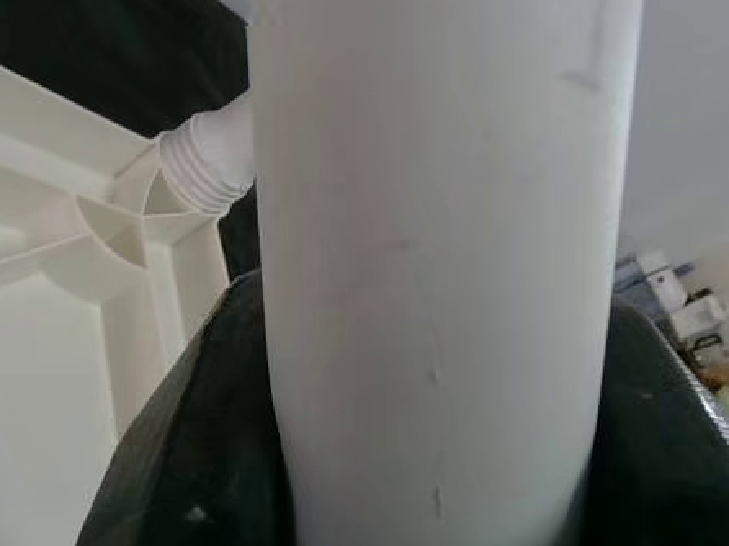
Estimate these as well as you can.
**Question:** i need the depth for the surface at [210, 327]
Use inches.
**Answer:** 3 inches.

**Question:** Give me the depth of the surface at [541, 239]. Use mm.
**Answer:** 55 millimetres.

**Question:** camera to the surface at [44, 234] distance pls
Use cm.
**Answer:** 31 centimetres.

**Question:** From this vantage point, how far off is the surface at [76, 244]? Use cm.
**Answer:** 31 centimetres.

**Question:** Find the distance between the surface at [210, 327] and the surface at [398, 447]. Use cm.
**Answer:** 3 centimetres.

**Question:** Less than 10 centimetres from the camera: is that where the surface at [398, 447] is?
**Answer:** Yes.

